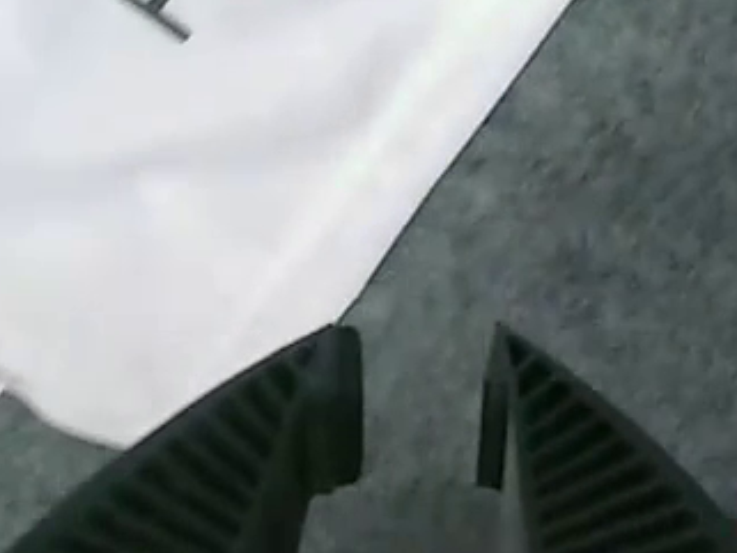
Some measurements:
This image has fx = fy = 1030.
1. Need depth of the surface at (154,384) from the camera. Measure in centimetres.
23.8 centimetres
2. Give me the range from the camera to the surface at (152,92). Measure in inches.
8.7 inches
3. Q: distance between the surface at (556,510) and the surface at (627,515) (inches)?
0.3 inches
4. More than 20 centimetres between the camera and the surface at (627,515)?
No
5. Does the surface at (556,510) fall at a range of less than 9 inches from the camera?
Yes
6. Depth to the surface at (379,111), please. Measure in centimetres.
23.2 centimetres
